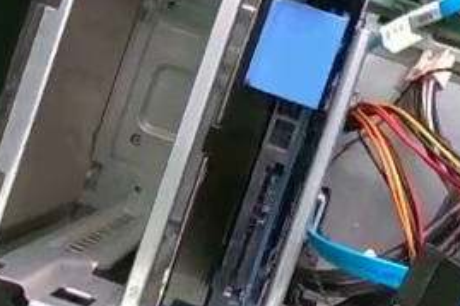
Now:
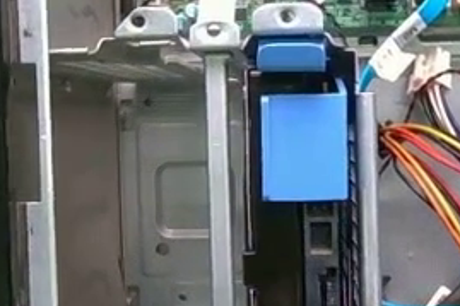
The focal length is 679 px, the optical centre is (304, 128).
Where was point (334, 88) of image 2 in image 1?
[340, 13]
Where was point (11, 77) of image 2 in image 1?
out of view
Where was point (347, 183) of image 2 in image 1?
[322, 92]
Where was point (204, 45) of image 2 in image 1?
out of view
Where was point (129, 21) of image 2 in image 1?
out of view
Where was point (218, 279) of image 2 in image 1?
[181, 138]
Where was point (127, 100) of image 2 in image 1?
out of view
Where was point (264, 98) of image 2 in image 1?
out of view
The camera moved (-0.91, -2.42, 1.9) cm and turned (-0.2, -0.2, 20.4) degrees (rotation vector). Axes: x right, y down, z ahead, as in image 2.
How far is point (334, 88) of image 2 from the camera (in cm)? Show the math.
Same point in image 1: (340, 13)
Lens distortion: small
Corrected for the turn = (340, 13) rotated by (0.2, 0.2, -20.4) degrees = (300, 5)
Disparity in y = 5 - 88 = -83 px
Pixels from centre = 5 - 128 = -123 px
Depth = (focal length * move down - pixels from centre * move ahead) / disparity = (679 * (-2.42) - (-123) * 1.9) / (-83) = (-1643.18 - (-233.7)) / (-83) = -1409.48 / (-83) = 17.0 cm
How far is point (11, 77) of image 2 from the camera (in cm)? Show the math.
Same point in image 1: out of view, so can't triangulate
Depth by eye ~ 15.5 cm
